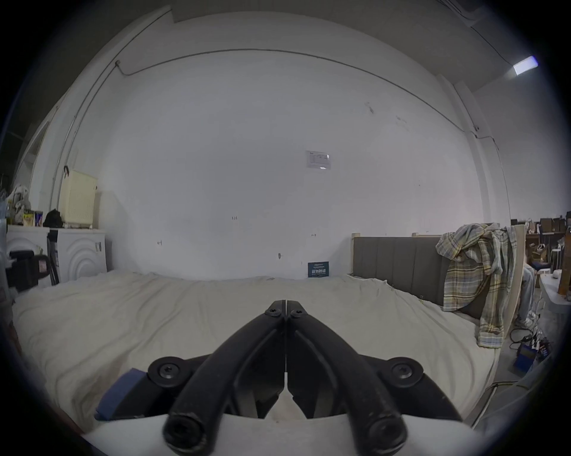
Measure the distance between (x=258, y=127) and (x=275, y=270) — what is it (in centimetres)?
120.4

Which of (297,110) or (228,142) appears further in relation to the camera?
(297,110)

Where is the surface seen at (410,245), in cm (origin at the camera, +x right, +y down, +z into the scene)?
(60.5, 8.6, 66.8)

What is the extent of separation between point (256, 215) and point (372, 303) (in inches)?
37.70

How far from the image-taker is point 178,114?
1153 mm

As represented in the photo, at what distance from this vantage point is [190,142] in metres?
1.18

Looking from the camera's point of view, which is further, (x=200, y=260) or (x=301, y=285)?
(x=200, y=260)

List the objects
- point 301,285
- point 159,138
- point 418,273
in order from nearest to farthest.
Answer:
point 418,273 → point 301,285 → point 159,138

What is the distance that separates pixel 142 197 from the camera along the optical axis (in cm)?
109.4

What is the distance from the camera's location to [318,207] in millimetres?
1330

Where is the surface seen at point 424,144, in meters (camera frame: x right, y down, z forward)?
(1.958, -1.178, 1.649)

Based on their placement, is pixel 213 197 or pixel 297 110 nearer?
pixel 213 197

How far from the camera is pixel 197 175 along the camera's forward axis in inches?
46.44

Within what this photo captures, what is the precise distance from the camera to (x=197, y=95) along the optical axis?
46.79 inches

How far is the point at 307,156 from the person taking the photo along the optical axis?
4.392 feet

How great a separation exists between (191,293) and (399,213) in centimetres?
187.9

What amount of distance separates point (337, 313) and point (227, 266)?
34.10 inches

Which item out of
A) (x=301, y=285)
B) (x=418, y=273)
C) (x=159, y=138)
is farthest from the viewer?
(x=159, y=138)

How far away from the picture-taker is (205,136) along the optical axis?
1.20 metres

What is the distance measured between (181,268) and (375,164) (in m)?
1.98

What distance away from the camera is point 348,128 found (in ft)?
4.68

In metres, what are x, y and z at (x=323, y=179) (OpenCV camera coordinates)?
(0.317, -0.410, 1.350)

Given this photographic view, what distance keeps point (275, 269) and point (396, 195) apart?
140.4 centimetres
